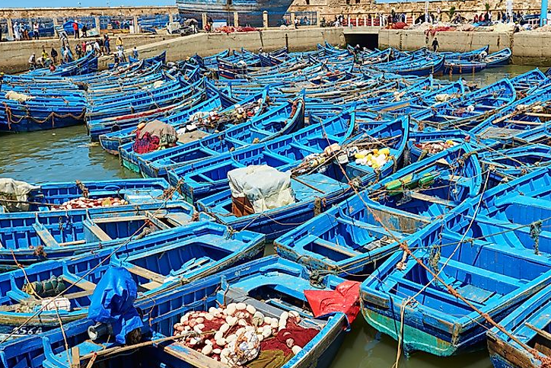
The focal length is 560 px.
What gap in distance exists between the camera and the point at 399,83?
26.1 meters

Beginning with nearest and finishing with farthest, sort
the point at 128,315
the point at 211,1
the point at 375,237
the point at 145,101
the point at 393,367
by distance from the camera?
the point at 128,315 → the point at 393,367 → the point at 375,237 → the point at 145,101 → the point at 211,1

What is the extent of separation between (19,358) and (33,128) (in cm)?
1876

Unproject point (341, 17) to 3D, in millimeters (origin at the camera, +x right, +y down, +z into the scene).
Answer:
(6307, -15972, 52815)

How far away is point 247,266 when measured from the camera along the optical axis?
28.4 feet

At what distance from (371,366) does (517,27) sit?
128 ft

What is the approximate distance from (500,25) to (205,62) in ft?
77.7

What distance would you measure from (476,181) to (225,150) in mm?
7336

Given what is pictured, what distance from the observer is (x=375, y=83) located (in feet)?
84.2

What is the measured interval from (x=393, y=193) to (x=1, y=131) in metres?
17.8

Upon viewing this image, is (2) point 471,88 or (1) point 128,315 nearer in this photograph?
(1) point 128,315

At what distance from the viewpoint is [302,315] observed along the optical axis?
7472mm

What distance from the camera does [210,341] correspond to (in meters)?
7.03

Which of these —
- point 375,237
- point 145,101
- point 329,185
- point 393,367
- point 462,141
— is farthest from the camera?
point 145,101

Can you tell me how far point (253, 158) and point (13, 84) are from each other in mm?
18062

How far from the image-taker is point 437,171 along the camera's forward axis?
481 inches

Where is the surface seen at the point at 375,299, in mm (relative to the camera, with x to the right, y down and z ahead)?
(1353, 1549, 7524)

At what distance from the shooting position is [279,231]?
35.8ft

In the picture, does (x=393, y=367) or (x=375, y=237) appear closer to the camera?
(x=393, y=367)

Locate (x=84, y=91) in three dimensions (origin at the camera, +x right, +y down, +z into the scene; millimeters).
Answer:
(-8841, -4331, 26757)

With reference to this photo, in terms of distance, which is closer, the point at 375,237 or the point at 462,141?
the point at 375,237

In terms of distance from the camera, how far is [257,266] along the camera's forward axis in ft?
28.7

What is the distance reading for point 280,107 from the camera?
18698mm
